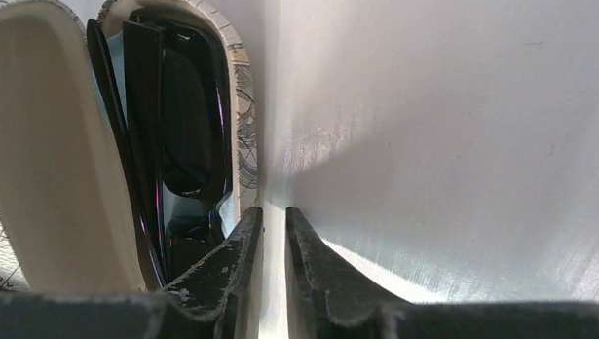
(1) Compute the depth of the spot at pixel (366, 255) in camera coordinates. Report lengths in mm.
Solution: about 137mm
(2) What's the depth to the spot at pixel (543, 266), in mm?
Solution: about 105mm
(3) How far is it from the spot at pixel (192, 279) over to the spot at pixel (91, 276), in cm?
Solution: about 7.8cm
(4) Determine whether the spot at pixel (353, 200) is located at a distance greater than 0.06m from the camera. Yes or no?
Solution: yes
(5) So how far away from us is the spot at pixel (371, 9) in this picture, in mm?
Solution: about 105mm
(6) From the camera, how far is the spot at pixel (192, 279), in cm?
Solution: about 8.4cm
